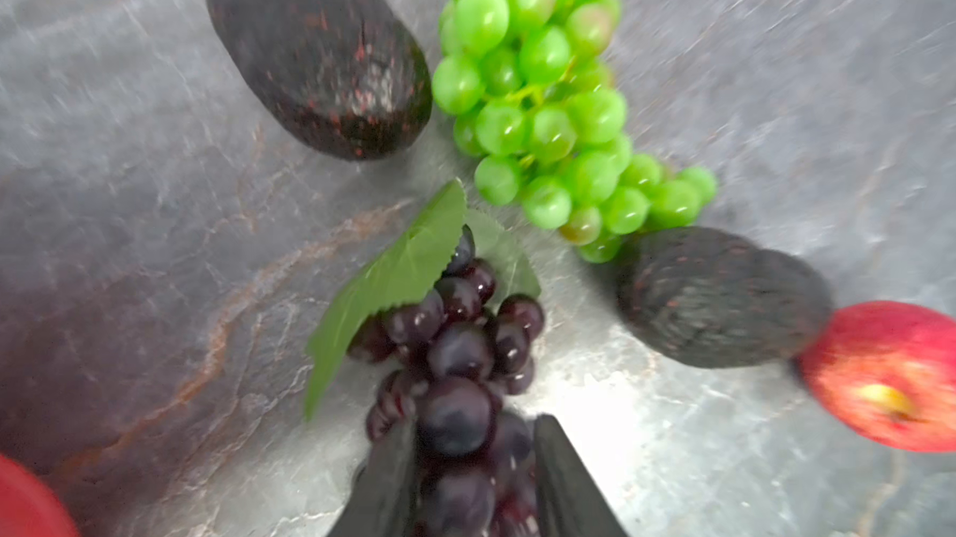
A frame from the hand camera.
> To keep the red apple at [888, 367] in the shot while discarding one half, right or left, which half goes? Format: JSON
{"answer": "left"}
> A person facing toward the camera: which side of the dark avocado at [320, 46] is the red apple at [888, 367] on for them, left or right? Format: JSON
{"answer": "left"}
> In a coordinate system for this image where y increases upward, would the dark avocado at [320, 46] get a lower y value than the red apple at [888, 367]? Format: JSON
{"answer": "no"}
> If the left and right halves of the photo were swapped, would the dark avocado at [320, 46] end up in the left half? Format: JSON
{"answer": "no"}
